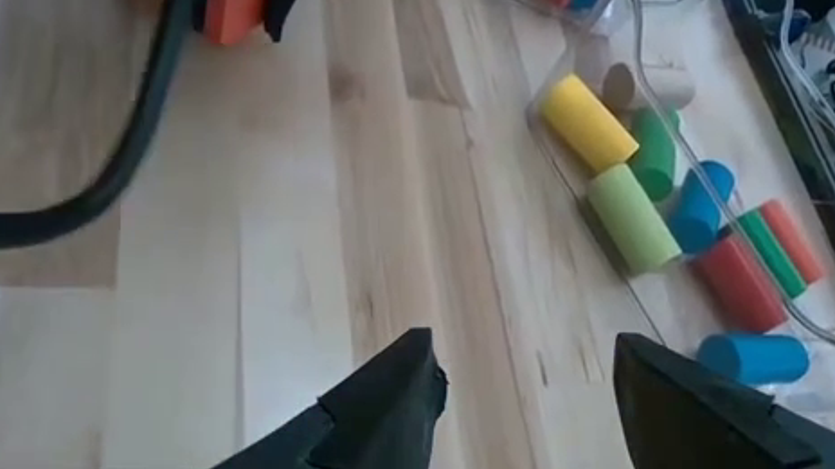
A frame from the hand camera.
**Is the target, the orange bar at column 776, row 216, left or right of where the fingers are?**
Should be right.

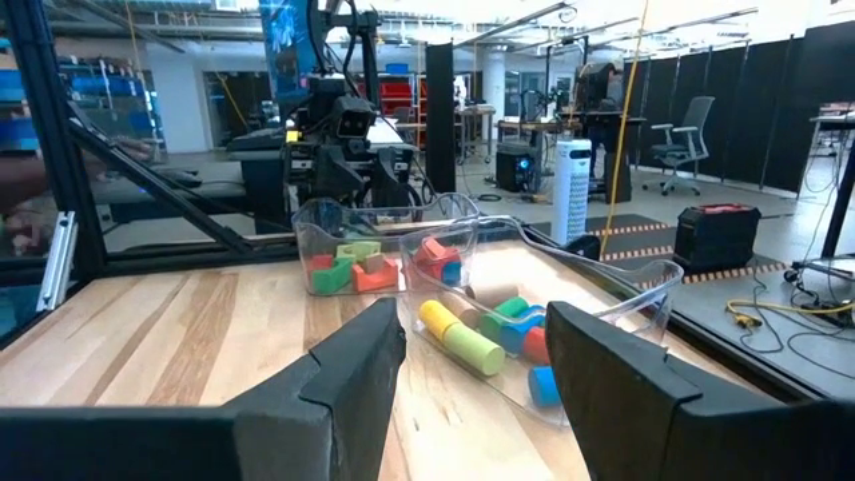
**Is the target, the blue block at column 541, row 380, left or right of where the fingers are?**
Should be right.

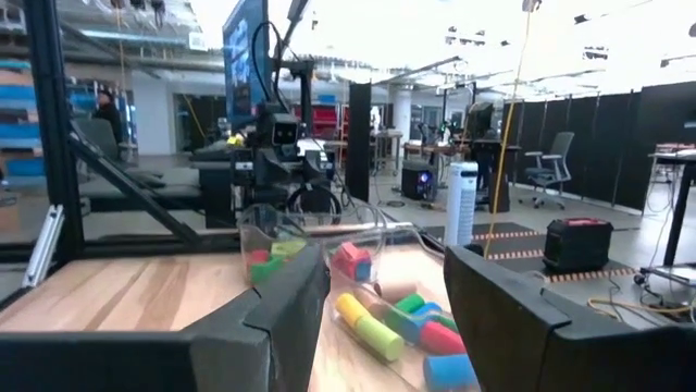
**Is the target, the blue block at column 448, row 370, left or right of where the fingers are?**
Should be right.

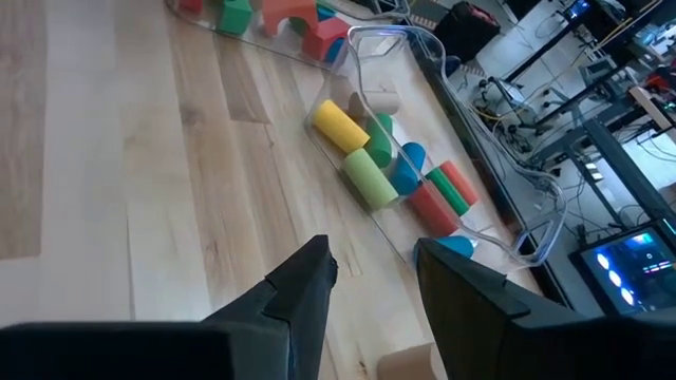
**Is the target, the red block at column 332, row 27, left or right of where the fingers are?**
Should be left.

